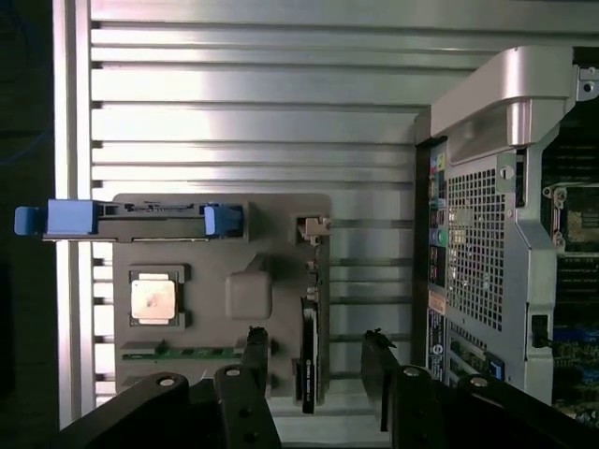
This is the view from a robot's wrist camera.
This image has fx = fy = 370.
Of the point at (379, 313) and the point at (518, 171), which sits deeper in the scene? The point at (379, 313)
I want to know how far the point at (354, 117) is from the camera. Use millimeters. 376 millimeters
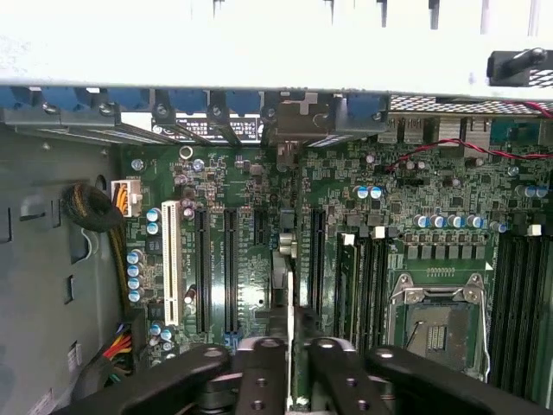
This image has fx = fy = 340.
Of the point at (435, 340) and the point at (43, 59), which sits deeper in the scene? The point at (435, 340)
I want to know how far the point at (308, 29) is from the camera. Use millimeters. 86 millimeters
